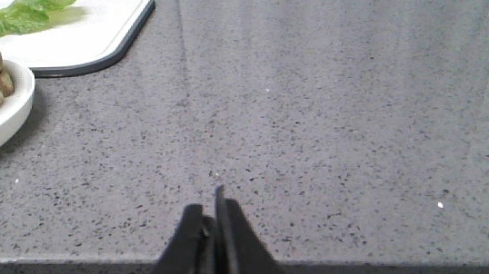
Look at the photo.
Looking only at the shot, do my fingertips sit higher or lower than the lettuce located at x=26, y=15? The fingertips are lower in the shot.
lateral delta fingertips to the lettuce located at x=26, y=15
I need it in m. From here, 0.20m to the left.
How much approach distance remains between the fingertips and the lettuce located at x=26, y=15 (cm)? About 39cm along the axis.
